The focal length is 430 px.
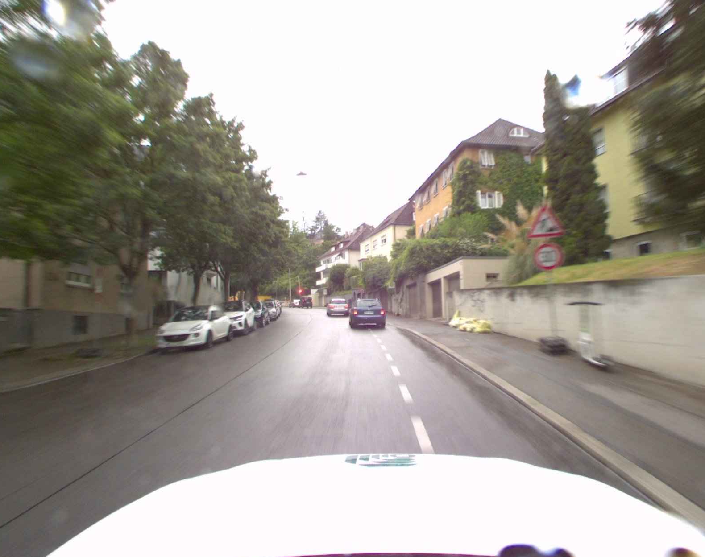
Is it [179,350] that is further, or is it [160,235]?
[160,235]

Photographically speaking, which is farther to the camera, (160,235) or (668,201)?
(160,235)

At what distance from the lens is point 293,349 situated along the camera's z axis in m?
12.4

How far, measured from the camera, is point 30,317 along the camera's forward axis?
15.7 meters

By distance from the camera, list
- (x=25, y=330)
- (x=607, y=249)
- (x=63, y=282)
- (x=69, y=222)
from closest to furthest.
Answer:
1. (x=69, y=222)
2. (x=25, y=330)
3. (x=63, y=282)
4. (x=607, y=249)

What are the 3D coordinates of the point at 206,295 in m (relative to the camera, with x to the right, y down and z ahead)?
(-12.49, 1.48, 38.10)

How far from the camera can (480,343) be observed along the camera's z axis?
11540 mm

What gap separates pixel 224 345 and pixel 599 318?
37.7ft

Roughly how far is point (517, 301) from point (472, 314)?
15.4 feet

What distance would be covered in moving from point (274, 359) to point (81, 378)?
14.1 feet

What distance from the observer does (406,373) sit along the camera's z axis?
8.16m

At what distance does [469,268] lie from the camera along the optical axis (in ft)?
68.9

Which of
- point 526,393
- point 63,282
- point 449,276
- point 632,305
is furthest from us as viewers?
point 449,276

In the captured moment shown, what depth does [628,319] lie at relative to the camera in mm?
7198

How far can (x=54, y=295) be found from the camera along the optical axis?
16.9 meters

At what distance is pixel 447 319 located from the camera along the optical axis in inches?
817

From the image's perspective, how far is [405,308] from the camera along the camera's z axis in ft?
105

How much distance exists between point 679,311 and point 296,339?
11.7 m

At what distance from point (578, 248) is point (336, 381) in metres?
14.7

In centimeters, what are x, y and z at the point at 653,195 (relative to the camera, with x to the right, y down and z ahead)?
(476, -130, 661)

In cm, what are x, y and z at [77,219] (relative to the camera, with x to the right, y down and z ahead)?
(-743, -157, 1222)

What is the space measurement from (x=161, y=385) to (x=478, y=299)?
1162 cm

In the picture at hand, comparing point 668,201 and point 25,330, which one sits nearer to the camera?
point 668,201
